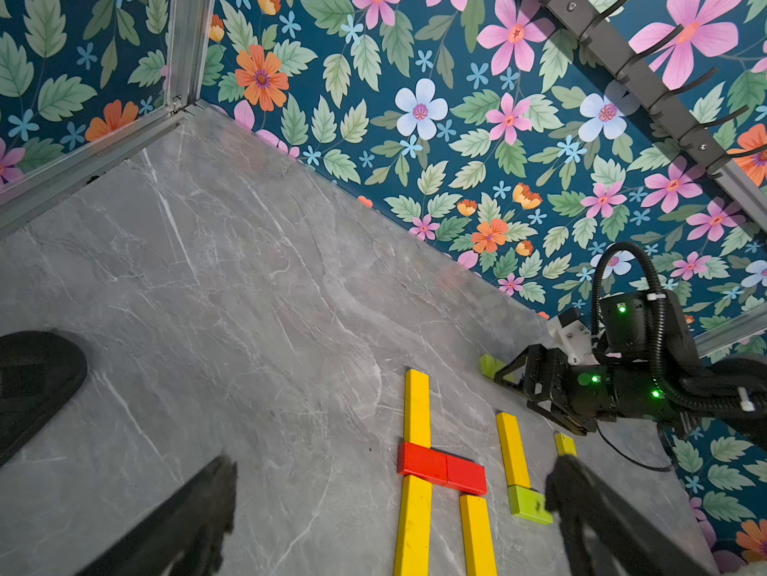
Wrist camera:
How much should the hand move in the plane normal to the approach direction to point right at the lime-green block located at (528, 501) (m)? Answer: To line the gripper up with the lime-green block located at (528, 501) in its own frame, it should move 0.16 m right and 0.33 m down.
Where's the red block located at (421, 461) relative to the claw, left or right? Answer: Hmm, right.
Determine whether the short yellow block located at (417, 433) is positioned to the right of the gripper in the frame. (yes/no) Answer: yes
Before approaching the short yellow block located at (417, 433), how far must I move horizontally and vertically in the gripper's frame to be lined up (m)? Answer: It's 0.02 m right and 0.23 m down in the gripper's frame.
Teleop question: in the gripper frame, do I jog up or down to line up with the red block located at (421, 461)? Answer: To aim directly at the red block located at (421, 461), the end effector must shift, in its own frame, down.
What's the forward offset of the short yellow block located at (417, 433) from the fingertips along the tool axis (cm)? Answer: 21 cm forward.
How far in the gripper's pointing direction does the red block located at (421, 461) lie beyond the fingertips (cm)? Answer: 18 cm in the pointing direction.
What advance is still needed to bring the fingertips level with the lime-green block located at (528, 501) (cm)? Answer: 19 cm more.
